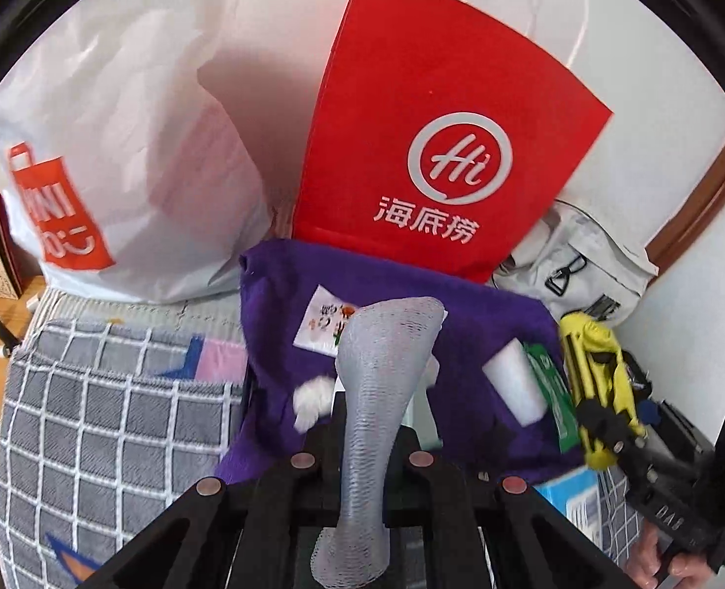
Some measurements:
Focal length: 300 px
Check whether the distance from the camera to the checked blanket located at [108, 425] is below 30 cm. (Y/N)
Y
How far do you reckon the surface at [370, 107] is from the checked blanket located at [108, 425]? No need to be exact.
30 cm
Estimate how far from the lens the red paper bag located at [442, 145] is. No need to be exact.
20 cm
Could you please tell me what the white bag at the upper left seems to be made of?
Thin plastic
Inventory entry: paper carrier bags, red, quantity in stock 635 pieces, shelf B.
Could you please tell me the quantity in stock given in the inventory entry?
635 pieces
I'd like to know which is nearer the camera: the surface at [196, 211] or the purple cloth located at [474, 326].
the surface at [196, 211]
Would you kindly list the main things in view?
Bags, purple cloth, checked fabric, small packages, black gripper, part of a hand
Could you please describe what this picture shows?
A black gripper with a pale, textured piece at its centre is held over a purple cloth with small items on it, with shopping bags behind and a grey checked fabric to the left.
